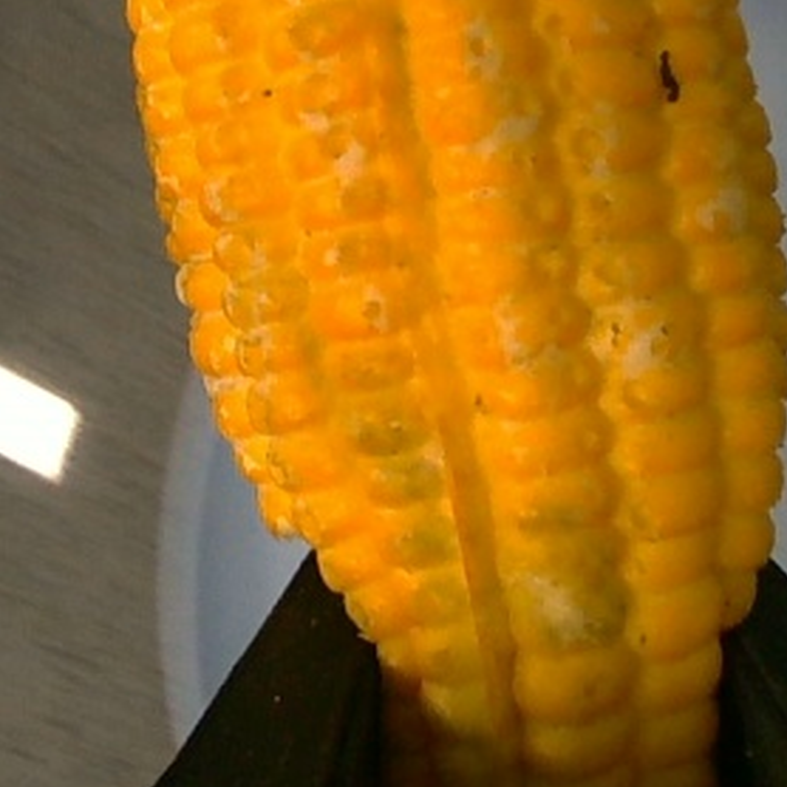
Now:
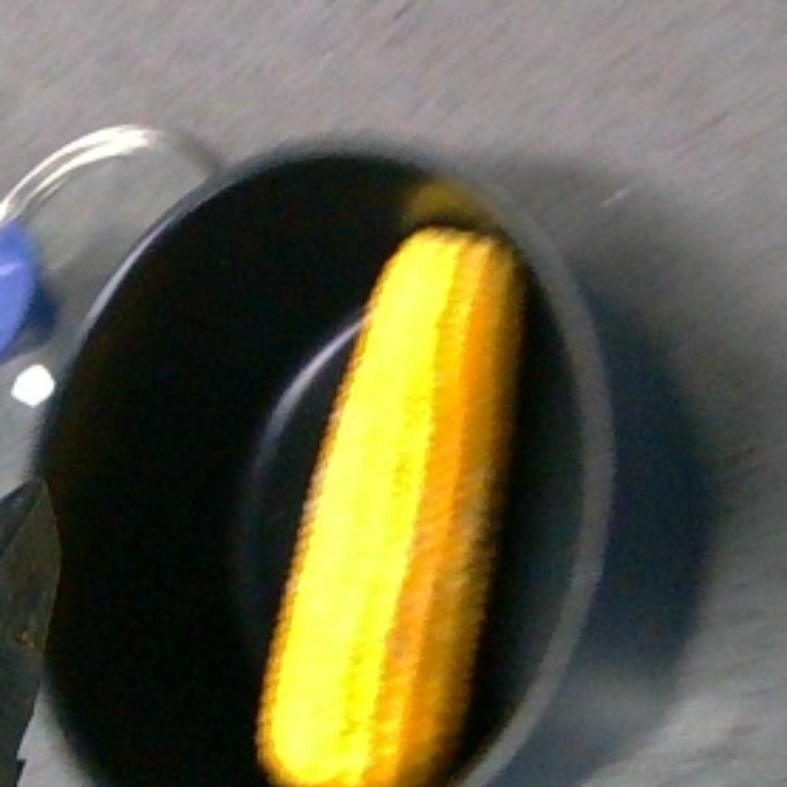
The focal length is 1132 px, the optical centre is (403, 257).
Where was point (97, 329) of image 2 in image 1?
out of view
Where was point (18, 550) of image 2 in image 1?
on the gripper
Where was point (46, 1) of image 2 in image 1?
out of view
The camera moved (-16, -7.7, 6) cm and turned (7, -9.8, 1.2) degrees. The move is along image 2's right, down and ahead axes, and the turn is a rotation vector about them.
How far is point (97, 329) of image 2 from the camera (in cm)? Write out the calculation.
Match in image 1: out of view, so can't triangulate
Depth by eye ≈ 32.6 cm
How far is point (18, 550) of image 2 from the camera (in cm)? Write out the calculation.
Match in image 1: it moves with the camera, so can't triangulate
Depth by eye ≈ 9.1 cm
